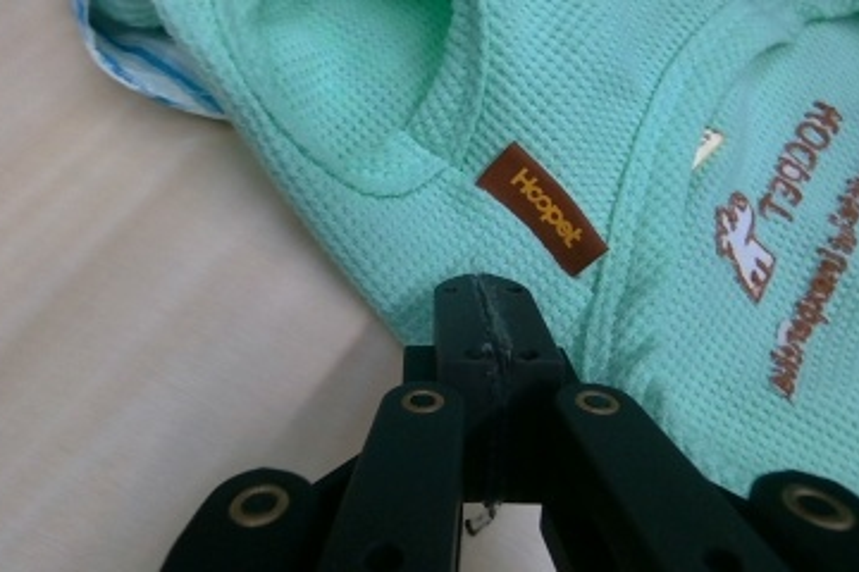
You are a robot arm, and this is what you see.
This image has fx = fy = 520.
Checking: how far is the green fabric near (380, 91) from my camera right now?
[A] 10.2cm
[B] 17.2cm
[A] 10.2cm
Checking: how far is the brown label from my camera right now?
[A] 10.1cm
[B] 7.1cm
[A] 10.1cm
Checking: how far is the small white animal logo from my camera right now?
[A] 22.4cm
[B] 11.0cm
[B] 11.0cm
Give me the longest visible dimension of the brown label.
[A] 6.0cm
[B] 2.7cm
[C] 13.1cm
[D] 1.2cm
[B] 2.7cm
